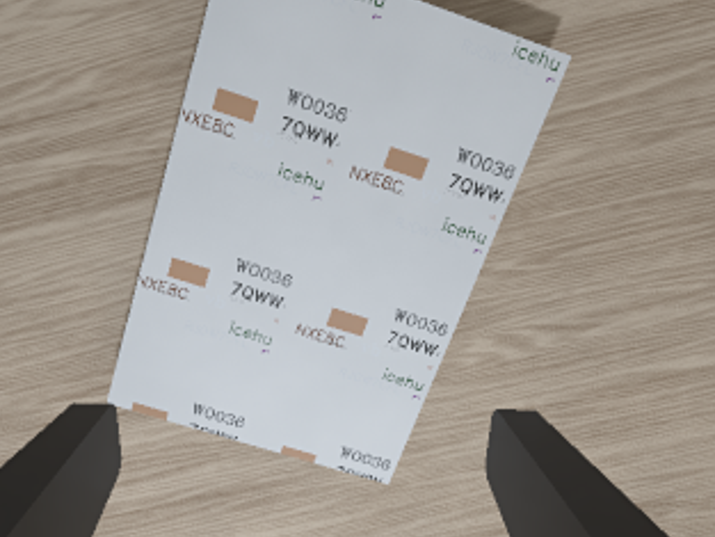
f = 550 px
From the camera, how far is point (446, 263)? The photo places point (446, 263) at a depth of 0.265 metres.
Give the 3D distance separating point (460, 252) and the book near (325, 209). In the real scene, point (460, 252) and the book near (325, 209) are separated by 0.067 metres, point to point.
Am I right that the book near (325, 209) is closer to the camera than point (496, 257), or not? yep
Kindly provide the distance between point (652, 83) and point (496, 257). The distance of point (652, 83) from point (496, 257) is about 0.108 metres.
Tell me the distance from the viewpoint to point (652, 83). Relative to the camera, point (652, 83) sits at a depth of 0.278 metres.
